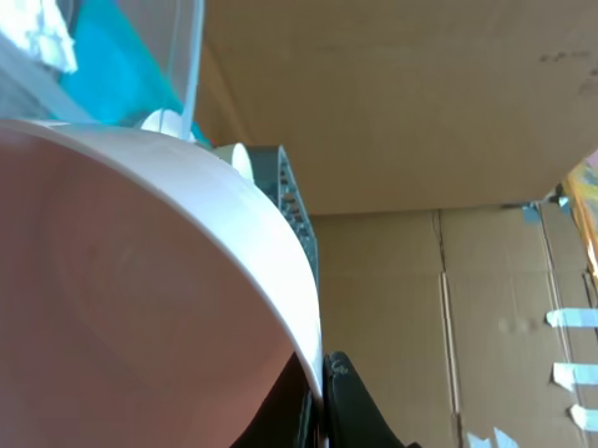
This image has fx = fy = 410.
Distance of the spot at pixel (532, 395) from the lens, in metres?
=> 1.042
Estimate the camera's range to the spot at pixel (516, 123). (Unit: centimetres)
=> 80.5
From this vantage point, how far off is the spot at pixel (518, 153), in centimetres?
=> 91.3
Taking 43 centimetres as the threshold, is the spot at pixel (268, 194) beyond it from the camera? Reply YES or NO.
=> YES
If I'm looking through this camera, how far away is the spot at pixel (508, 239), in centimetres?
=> 117.9
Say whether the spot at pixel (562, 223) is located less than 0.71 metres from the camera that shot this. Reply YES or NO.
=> NO
